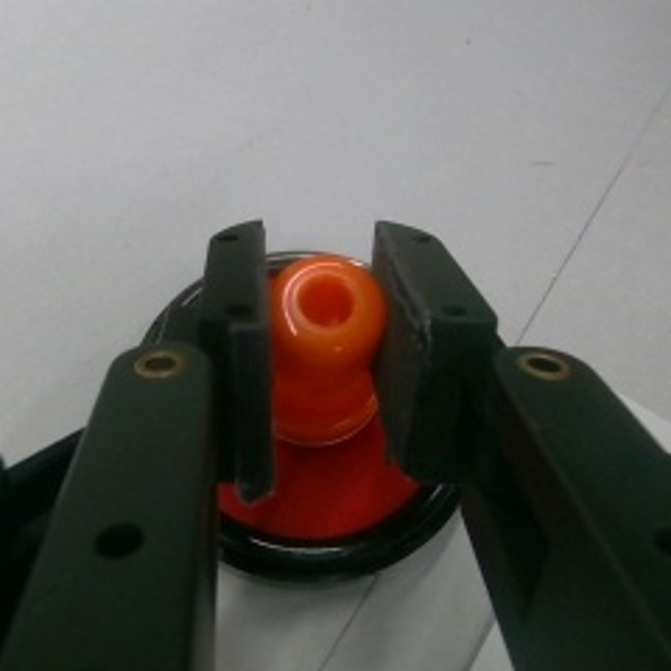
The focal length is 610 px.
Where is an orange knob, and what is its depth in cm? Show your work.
Position in the image: (328, 300)
Edge pixels: (328, 258), (328, 443)
Apparent size = 443 - 258 = 185 px
Actual size ≈ 3.0 cm
Distance from the camera = focal length × actual size / apparent size = 610 × 3.0 / 185 = 9.9 cm
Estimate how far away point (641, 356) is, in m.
0.13
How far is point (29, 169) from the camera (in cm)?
15.9
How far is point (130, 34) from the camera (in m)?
0.19
